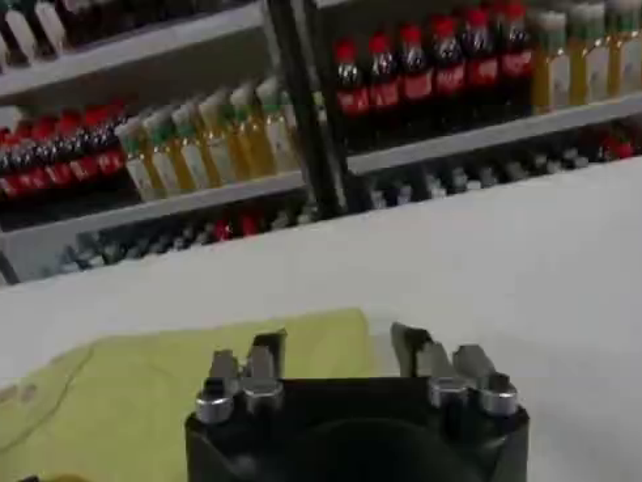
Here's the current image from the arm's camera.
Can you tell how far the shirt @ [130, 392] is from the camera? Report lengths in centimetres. Roughly 32.9 centimetres
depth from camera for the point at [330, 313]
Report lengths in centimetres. Roughly 35.5 centimetres
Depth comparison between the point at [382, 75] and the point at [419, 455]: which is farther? The point at [382, 75]
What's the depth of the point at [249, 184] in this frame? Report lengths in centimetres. Roughly 103.1 centimetres
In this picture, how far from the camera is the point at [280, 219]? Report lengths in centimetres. Roughly 117.9 centimetres
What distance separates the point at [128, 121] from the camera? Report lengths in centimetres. Roughly 108.2 centimetres
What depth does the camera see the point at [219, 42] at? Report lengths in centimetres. Roughly 120.3 centimetres
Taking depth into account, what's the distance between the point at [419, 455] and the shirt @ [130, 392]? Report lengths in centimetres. Roughly 28.1 centimetres
